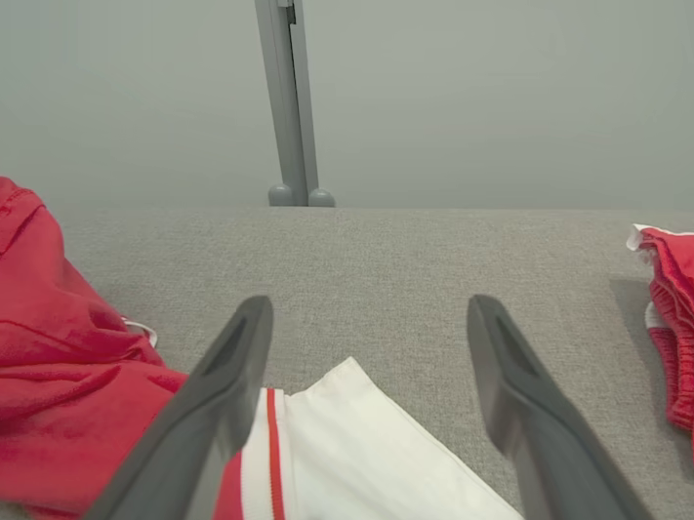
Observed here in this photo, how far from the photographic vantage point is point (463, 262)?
34.5 cm

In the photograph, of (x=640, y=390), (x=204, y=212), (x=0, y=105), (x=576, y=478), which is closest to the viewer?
(x=576, y=478)

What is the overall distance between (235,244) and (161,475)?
1.059 ft

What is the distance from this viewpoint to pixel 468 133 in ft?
2.17

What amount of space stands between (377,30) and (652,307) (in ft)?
1.56

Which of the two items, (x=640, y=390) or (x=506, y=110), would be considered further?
(x=506, y=110)

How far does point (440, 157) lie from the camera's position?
27.04 inches

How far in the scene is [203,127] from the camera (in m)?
0.72

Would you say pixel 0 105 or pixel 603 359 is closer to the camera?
pixel 603 359

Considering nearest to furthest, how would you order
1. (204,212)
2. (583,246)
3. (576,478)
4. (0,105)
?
(576,478)
(583,246)
(204,212)
(0,105)

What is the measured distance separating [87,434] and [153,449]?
14.9 cm

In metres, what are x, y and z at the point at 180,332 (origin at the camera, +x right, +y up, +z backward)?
(-0.100, -0.043, -0.288)

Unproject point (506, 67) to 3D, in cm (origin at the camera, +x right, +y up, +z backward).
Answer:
(19.9, 24.4, -60.6)

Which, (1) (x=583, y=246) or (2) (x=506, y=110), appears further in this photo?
(2) (x=506, y=110)

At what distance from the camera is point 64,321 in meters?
0.21

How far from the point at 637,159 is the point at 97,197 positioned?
833mm

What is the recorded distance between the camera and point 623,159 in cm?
65.1

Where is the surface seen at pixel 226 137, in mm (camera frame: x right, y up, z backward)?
(-183, 185, -728)

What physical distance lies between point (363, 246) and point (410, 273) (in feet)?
0.17

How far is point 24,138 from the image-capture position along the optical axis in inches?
30.03

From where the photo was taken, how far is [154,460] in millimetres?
67

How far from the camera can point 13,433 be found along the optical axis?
193 millimetres
